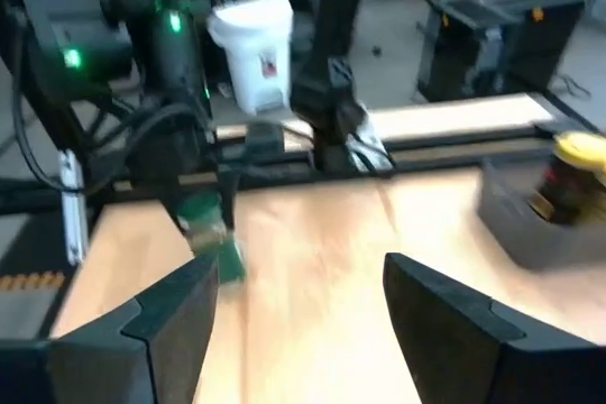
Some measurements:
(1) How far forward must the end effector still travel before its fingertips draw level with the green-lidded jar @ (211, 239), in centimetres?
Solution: 23.2 centimetres
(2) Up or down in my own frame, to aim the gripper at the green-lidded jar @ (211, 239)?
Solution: down
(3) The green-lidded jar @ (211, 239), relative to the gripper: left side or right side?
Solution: left
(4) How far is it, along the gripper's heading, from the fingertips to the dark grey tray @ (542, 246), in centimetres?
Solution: 23.6 centimetres
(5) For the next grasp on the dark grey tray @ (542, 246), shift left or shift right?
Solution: right
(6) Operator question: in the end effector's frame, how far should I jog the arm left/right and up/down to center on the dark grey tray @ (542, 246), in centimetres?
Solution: right 27.2 centimetres, down 11.7 centimetres
